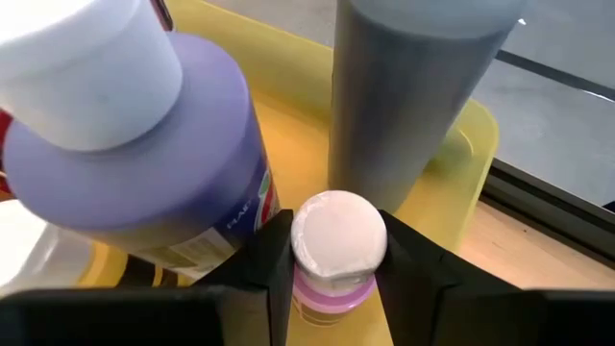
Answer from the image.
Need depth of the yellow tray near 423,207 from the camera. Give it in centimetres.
19.0 cm.
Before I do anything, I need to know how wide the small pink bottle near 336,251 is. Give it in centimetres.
Looks like 2.3 cm.
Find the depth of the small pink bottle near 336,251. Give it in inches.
Looks like 3.3 in.
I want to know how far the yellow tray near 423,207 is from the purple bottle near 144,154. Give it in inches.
approx 6.6 in
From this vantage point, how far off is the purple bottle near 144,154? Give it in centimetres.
It's 5.6 cm away.
